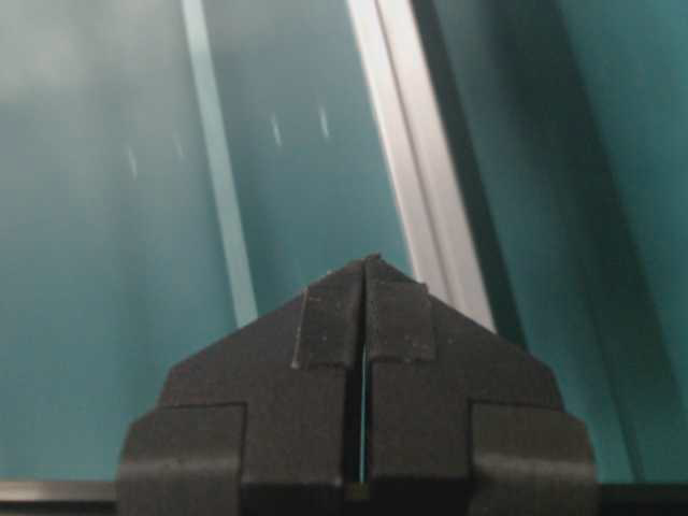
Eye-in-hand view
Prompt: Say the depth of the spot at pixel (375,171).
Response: Maybe 38.1 cm.

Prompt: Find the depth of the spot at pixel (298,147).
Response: 38.7 cm from the camera.

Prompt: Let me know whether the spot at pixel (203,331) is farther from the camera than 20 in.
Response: No

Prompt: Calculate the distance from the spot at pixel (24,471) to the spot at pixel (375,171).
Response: Just about 24.8 cm.

